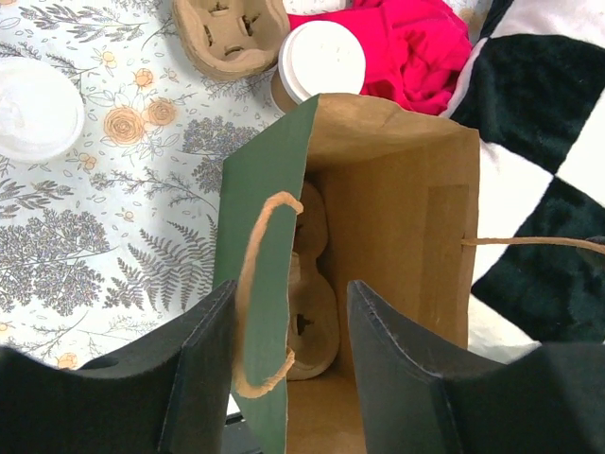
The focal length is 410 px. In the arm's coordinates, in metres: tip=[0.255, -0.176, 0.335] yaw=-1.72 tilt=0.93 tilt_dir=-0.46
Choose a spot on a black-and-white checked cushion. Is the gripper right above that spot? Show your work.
Black-and-white checked cushion: at (576, 96)
Where the gripper would land: (187, 246)
Error right in the picture ≈ 0.371 m
Error up in the picture ≈ 0.160 m
Picture right, in the arm's axes = (cos(yaw), sin(yaw)) = (cos(-1.72), sin(-1.72)) = (-0.149, -0.989)
Picture up, in the arm's axes = (-sin(yaw), cos(yaw)) = (0.989, -0.149)
Move = error right × picture right + error up × picture up = 0.371 × (-0.149, -0.989) + 0.160 × (0.989, -0.149) = (0.103, -0.391) m
Target = tip + move = (0.255, -0.176) + (0.103, -0.391) = (0.358, -0.567) m
Length of the move = √(0.103² + (-0.391)²) = 0.404 m
Lined up (within 0.02 m)? 0.404 ≥ 0.02, so no
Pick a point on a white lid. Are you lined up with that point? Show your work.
White lid: at (23, 101)
Where the gripper would land: (187, 246)
Error right in the picture ≈ -0.151 m
Error up in the picture ≈ 0.134 m
Picture right, in the arm's axes = (cos(yaw), sin(yaw)) = (cos(-1.72), sin(-1.72)) = (-0.149, -0.989)
Picture up, in the arm's axes = (-sin(yaw), cos(yaw)) = (0.989, -0.149)
Move = error right × picture right + error up × picture up = -0.151 × (-0.149, -0.989) + 0.134 × (0.989, -0.149) = (0.155, 0.129) m
Target = tip + move = (0.255, -0.176) + (0.155, 0.129) = (0.410, -0.047) m
Length of the move = √(0.155² + 0.129²) = 0.202 m
Lined up (within 0.02 m)? 0.202 ≥ 0.02, so no
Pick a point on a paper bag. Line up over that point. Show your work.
Paper bag: at (387, 160)
Where the gripper would land: (187, 246)
Error right in the picture ≈ 0.145 m
Error up in the picture ≈ 0.079 m
Picture right, in the arm's axes = (cos(yaw), sin(yaw)) = (cos(-1.72), sin(-1.72)) = (-0.149, -0.989)
Picture up, in the arm's axes = (-sin(yaw), cos(yaw)) = (0.989, -0.149)
Move = error right × picture right + error up × picture up = 0.145 × (-0.149, -0.989) + 0.079 × (0.989, -0.149) = (0.057, -0.155) m
Target = tip + move = (0.255, -0.176) + (0.057, -0.155) = (0.312, -0.331) m
Length of the move = √(0.057² + (-0.155)²) = 0.165 m
Already lined up (within 0.02 m)? 0.165 ≥ 0.02, so no
